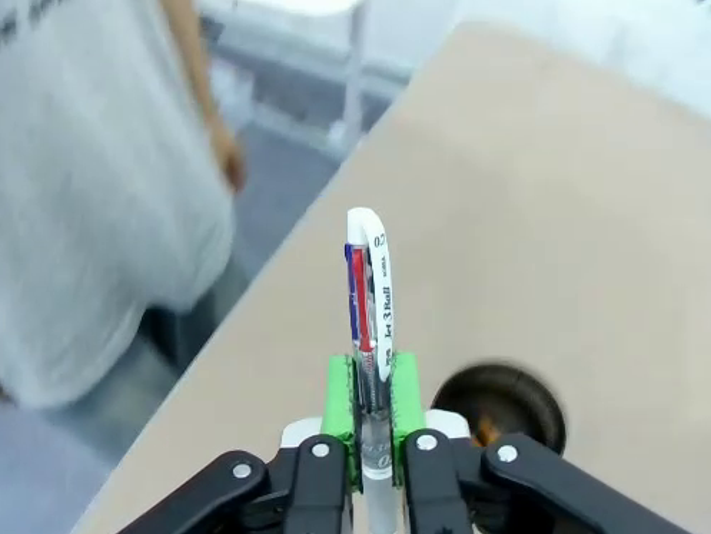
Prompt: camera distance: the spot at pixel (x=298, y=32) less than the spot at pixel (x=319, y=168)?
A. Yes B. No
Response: B. No

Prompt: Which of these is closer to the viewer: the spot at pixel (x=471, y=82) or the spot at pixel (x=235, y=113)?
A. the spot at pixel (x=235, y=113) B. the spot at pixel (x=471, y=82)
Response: B. the spot at pixel (x=471, y=82)

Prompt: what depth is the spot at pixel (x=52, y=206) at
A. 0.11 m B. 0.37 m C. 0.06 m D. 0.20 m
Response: B. 0.37 m

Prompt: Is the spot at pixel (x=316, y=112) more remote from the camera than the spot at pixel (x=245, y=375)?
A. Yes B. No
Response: A. Yes

